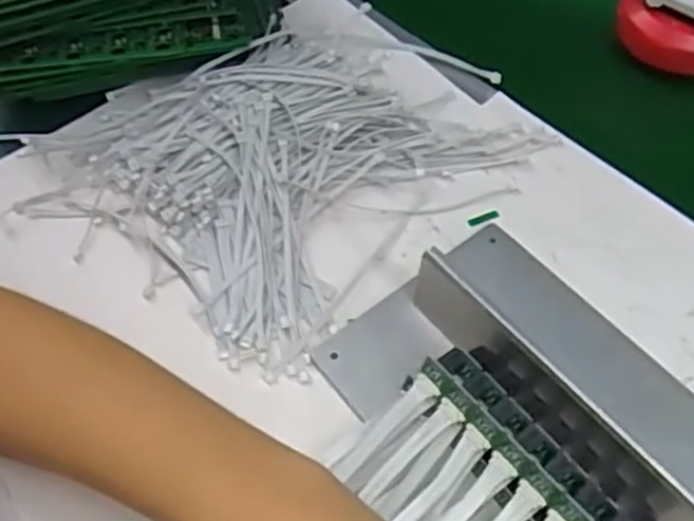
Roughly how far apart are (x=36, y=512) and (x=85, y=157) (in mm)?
225

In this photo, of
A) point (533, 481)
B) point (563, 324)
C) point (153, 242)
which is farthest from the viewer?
point (153, 242)

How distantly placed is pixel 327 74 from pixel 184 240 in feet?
0.48

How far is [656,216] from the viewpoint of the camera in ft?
1.47

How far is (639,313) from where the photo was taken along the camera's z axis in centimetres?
42.5

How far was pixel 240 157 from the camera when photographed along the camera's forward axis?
0.43 metres

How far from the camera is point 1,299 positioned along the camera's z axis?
0.33 metres

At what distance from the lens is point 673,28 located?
0.50 m

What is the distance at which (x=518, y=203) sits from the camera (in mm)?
456

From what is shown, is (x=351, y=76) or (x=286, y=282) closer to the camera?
(x=286, y=282)

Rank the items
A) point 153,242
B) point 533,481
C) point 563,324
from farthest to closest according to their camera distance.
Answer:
point 153,242 → point 563,324 → point 533,481

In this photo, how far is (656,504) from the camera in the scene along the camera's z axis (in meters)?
0.34

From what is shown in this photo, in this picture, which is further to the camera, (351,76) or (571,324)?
(351,76)

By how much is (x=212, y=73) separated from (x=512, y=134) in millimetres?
203

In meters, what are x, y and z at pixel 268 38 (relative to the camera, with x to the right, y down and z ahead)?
(-0.055, -0.154, 0.489)

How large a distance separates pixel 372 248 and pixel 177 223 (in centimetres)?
12.0

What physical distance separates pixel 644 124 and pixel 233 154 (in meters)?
0.32

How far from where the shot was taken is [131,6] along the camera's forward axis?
17.94 inches

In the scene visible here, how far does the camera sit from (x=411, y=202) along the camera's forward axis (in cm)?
45.3

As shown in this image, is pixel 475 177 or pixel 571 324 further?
pixel 475 177

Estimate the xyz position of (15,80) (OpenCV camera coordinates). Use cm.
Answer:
(-22.7, -12.3, 46.4)

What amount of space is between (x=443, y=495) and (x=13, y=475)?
22.3 centimetres

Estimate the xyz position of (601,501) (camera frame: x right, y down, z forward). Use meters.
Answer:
(0.106, 0.102, 0.319)
